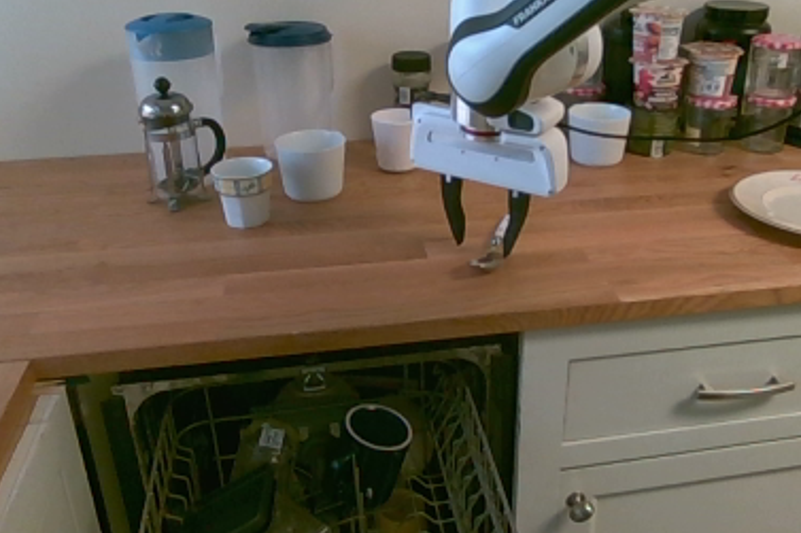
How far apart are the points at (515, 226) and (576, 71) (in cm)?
22.9
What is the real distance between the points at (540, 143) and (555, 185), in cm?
5.4
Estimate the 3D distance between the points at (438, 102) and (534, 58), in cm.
26.5
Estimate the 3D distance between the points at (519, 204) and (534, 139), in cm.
9.7
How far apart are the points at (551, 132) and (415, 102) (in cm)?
18.2
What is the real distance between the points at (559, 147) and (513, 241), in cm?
13.8
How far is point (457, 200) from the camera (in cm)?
107.2
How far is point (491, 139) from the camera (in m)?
0.982
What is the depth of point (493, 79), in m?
0.806
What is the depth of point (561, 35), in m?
0.756
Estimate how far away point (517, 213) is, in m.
1.021
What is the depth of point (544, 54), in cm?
77.4
